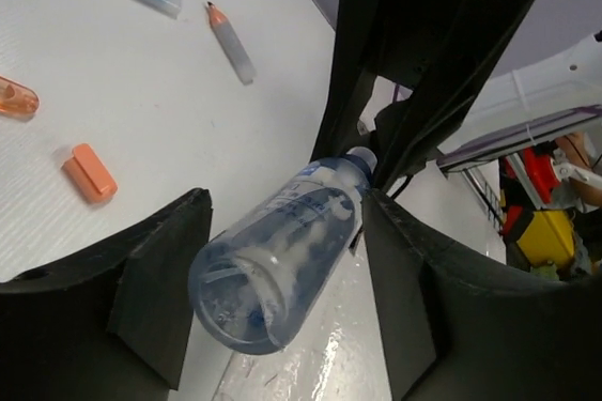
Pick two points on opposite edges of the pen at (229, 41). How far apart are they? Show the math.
Physical span ≈ 10.6 cm
Opposite edges: (208, 2), (252, 82)
Apparent span = √((252 − 208)² + (82 − 2)²) = 91 px
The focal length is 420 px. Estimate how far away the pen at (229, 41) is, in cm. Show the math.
Distance from the camera = focal length × physical span ÷ apparent span = 420 × 10.6 ÷ 91 = 48.9 cm
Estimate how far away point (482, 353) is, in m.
0.057
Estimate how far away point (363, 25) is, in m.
0.164
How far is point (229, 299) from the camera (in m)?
0.095
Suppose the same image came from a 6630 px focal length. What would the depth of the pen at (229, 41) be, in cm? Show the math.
Distance from the camera = focal length × physical span ÷ apparent span = 6630 × 10.6 ÷ 91 = 772.3 cm
